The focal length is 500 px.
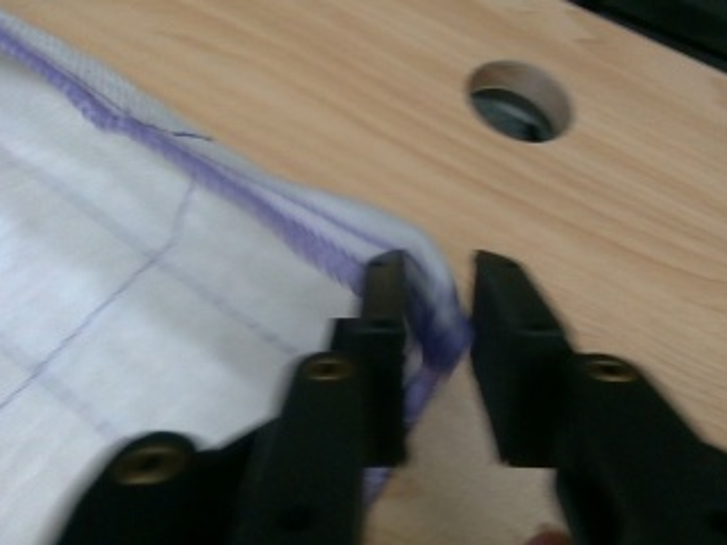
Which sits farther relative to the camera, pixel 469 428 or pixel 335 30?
pixel 335 30

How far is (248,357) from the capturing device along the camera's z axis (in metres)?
0.149

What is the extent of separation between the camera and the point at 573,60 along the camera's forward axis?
0.763 ft

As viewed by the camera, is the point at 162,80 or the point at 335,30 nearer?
the point at 162,80

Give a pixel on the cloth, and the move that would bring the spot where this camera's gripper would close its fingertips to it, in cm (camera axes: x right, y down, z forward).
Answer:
[78, 282], offset (-10.2, -0.3, 4.4)

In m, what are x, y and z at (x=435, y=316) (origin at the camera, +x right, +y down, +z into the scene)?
(0.017, 0.011, 0.118)

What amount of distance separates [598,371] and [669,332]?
0.411ft

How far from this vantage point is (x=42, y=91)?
0.613ft

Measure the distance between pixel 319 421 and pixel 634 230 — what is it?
0.570 feet

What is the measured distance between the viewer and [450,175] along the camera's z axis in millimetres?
191

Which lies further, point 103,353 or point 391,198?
point 391,198

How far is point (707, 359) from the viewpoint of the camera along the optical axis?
0.544ft

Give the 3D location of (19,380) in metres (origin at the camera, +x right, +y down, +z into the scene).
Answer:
(-0.095, 0.030, 0.141)

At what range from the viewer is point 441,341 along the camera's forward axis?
0.379ft

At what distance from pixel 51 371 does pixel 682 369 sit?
0.652 ft

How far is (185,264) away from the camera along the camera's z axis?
6.38 inches

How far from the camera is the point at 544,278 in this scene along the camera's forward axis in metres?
0.174

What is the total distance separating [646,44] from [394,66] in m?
0.138
